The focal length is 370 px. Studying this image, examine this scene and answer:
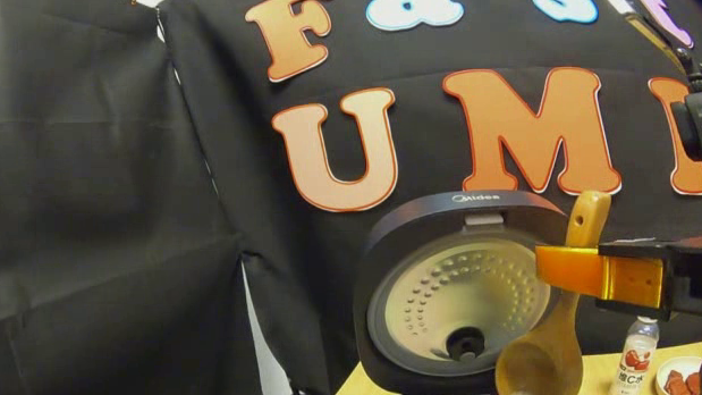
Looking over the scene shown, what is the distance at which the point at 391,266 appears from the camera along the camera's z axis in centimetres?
30.6

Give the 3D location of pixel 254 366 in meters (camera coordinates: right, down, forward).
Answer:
(-0.298, 0.626, 1.039)

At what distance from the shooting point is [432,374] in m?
0.35

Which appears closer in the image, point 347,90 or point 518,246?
point 518,246

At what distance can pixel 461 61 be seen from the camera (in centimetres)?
76.7

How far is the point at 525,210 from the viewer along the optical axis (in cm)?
26.8

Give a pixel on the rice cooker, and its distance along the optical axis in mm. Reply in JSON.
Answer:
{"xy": [470, 305], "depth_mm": 333}

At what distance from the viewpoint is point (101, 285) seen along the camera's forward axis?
21.86 inches

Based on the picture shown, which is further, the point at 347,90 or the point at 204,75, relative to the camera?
the point at 204,75

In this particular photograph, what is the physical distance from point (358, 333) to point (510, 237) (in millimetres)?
176

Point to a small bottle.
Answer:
[634, 361]

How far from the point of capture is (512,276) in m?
0.31

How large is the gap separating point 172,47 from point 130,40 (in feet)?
0.59

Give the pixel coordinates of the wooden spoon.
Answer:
[543, 361]

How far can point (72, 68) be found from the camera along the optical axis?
0.63m

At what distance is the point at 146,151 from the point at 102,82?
0.811ft

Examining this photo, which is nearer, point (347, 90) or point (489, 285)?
point (489, 285)

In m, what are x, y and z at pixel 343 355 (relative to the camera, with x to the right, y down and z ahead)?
(-0.005, 0.549, 1.029)

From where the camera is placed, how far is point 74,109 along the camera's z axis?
0.61 m

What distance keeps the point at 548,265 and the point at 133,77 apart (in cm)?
104.1
